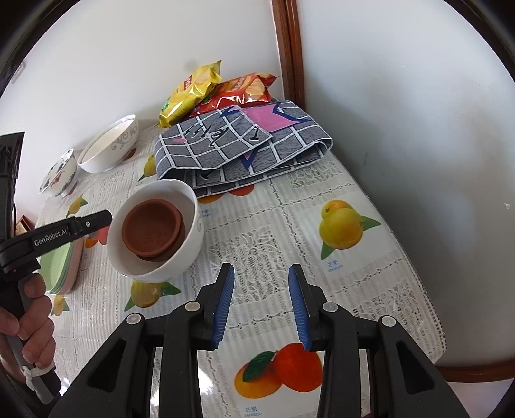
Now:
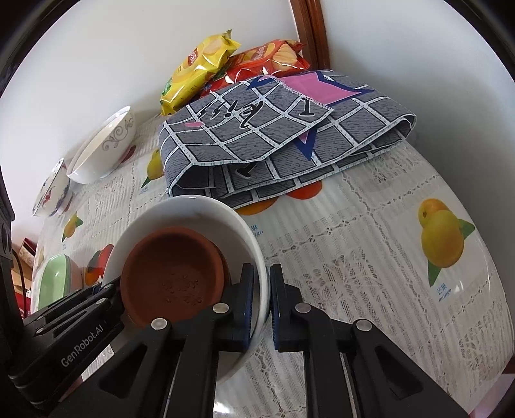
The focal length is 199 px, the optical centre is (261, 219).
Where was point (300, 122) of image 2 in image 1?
[247, 144]
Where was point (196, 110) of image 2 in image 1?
[183, 129]
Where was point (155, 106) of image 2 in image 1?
[155, 118]
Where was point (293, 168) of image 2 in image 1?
[235, 175]
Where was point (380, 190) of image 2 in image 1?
[295, 192]
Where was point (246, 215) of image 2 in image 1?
[202, 203]
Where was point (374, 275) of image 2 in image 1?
[275, 245]
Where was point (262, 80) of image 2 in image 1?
[231, 110]
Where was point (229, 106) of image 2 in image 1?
[205, 129]
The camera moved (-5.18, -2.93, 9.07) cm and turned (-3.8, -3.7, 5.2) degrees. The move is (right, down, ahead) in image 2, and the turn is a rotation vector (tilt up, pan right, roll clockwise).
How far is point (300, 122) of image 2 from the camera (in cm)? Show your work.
In image 1: (247, 144)
Lens distortion: too large to triangulate
Depth ≈ 17.6 cm
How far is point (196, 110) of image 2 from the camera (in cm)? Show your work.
In image 1: (183, 129)
Lens distortion: too large to triangulate
Depth ≈ 22.3 cm
